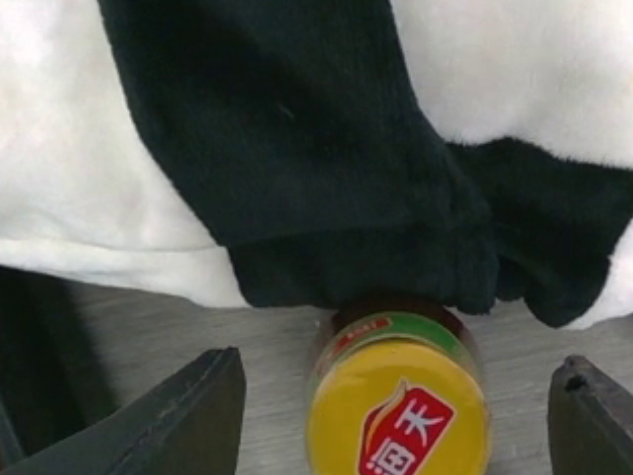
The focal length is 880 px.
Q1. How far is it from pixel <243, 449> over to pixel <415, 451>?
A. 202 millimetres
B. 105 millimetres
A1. A.

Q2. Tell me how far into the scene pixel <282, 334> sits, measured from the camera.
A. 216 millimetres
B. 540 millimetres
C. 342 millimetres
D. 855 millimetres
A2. C.

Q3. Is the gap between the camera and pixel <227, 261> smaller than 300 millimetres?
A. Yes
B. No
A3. A.

